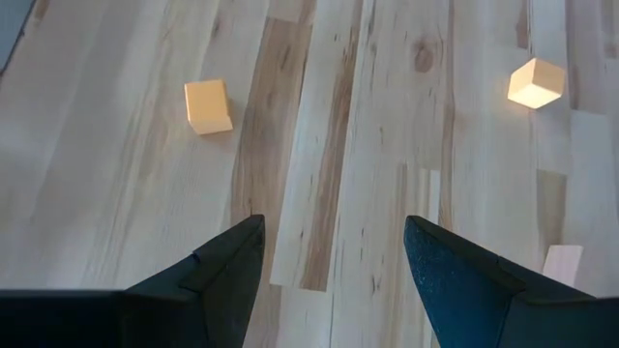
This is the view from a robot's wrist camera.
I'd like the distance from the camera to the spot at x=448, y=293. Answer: 79mm.
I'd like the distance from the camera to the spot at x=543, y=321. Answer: 52mm.
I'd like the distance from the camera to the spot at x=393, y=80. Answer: 284mm.
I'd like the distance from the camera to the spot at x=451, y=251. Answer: 78mm.
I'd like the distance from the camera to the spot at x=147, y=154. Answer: 241mm.
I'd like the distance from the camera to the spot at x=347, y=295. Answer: 238mm.
